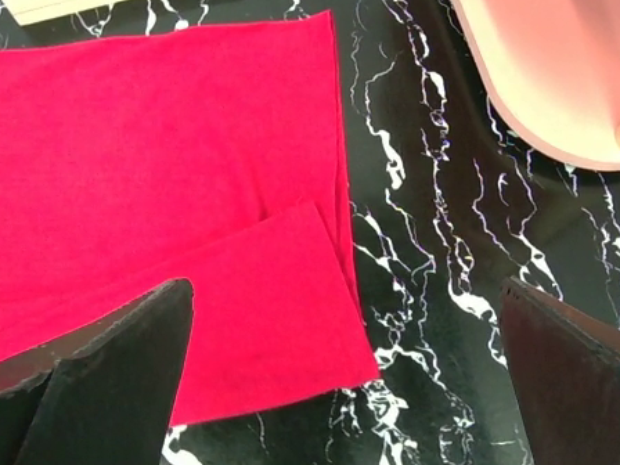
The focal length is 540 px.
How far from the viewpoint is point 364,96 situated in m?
0.446

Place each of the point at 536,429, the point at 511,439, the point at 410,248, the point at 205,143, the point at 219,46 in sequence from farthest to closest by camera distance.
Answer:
the point at 219,46 → the point at 205,143 → the point at 410,248 → the point at 511,439 → the point at 536,429

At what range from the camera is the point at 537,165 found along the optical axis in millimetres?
421

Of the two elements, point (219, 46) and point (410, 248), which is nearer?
point (410, 248)

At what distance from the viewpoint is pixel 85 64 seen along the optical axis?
45.7cm

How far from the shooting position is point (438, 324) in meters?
0.381

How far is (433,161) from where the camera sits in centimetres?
42.5

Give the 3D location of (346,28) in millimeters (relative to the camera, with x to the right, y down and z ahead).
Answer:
(32, -179, 470)

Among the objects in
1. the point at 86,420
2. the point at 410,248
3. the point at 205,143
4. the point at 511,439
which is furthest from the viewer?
the point at 205,143

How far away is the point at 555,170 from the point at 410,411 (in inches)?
8.70

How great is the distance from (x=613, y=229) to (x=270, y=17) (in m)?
0.336

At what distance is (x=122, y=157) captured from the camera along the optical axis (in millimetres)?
427

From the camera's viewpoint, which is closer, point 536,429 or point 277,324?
point 536,429

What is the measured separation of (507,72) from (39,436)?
42.0cm

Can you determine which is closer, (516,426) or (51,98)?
(516,426)

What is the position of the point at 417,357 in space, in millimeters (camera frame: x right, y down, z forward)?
(75, 87, 373)

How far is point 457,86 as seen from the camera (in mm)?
448

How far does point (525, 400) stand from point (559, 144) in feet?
1.051

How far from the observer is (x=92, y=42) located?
1.528 ft

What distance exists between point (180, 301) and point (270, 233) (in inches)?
9.83

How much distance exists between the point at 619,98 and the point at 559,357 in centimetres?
38.0

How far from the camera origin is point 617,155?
0.392 m

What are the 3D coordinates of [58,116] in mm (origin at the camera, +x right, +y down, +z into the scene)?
(-199, -92, 441)
